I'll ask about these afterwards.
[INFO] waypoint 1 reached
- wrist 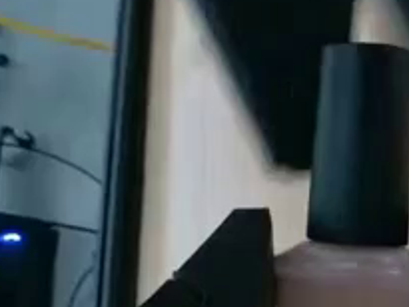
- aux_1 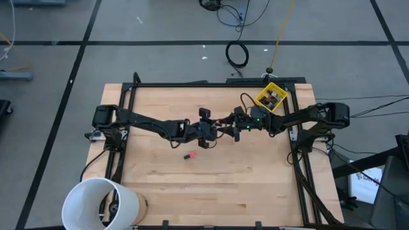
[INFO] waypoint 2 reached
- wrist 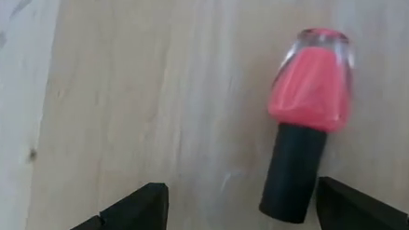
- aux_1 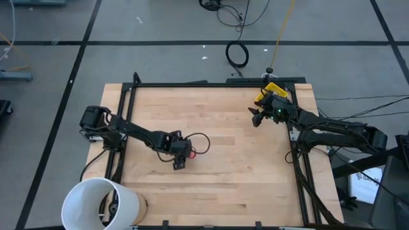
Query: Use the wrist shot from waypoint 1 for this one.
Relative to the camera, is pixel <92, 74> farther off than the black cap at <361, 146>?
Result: yes
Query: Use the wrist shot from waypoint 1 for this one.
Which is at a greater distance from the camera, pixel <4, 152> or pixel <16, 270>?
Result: That's pixel <4, 152>.
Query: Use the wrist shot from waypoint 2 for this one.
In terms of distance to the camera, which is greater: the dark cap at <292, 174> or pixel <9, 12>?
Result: Pixel <9, 12>, it's more distant.
